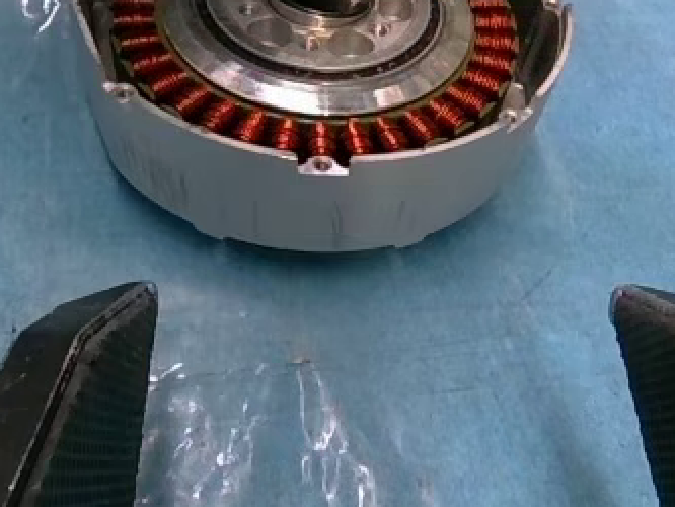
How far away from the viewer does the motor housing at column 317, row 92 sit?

~136 millimetres

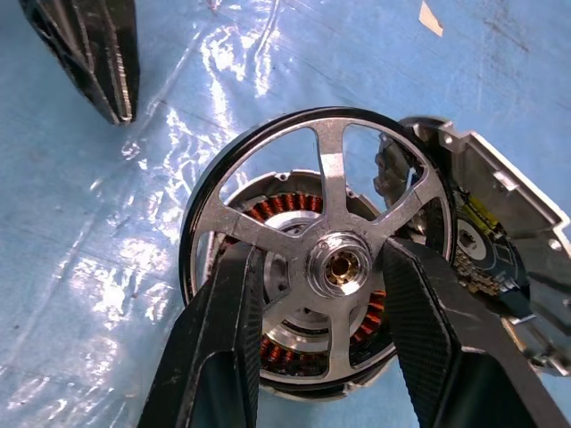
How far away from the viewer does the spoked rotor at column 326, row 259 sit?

~90 millimetres

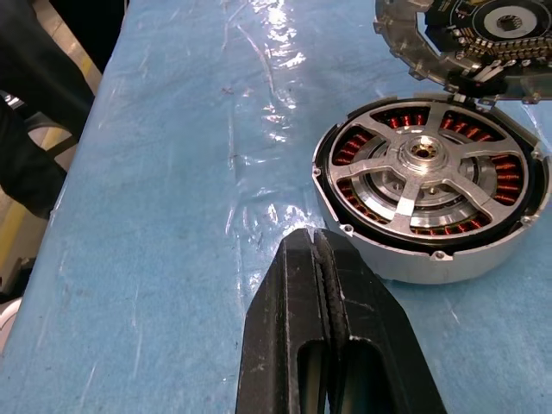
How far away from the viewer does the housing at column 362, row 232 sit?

~134 millimetres

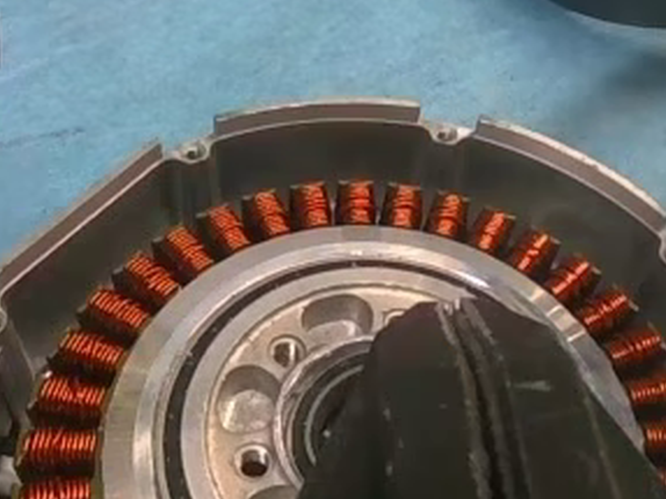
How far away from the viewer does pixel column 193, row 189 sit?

~126 millimetres

